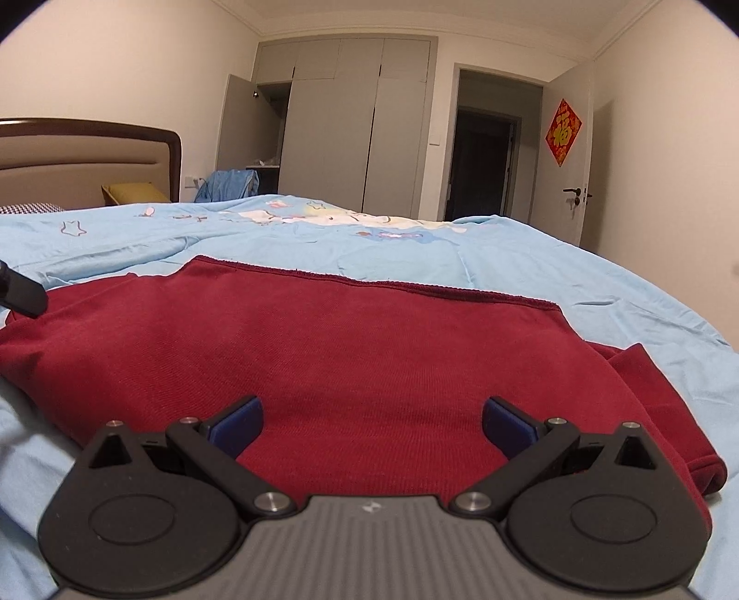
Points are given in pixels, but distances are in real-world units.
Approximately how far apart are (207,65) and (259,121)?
976 mm

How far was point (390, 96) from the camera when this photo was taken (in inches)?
98.58

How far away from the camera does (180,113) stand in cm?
197.3

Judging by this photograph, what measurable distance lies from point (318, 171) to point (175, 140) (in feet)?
4.359

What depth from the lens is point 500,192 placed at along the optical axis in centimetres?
404.4

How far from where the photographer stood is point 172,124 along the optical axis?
6.351ft

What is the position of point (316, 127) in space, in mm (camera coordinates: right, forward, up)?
(-517, 2686, 1754)

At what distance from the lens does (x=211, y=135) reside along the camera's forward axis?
240.1 centimetres

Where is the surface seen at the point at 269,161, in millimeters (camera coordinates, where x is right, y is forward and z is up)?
(-1103, 3177, 1682)

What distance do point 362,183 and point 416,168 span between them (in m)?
0.486

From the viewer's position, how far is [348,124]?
2637 millimetres

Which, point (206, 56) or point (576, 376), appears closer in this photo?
point (576, 376)

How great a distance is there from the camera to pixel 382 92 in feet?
8.213

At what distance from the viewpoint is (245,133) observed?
2.820m

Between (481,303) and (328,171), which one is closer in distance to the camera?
(481,303)

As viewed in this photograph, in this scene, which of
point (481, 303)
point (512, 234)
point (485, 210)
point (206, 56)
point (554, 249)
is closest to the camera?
point (481, 303)

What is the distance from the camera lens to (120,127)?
1340 mm

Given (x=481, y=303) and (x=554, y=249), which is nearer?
(x=481, y=303)

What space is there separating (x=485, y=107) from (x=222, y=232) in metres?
3.809

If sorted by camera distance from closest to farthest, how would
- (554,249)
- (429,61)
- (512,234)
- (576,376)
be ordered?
(576,376) → (554,249) → (512,234) → (429,61)

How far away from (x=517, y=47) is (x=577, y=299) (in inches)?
124.95

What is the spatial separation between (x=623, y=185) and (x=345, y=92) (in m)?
2.422

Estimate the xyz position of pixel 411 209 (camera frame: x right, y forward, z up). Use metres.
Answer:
(0.322, 2.791, 0.953)
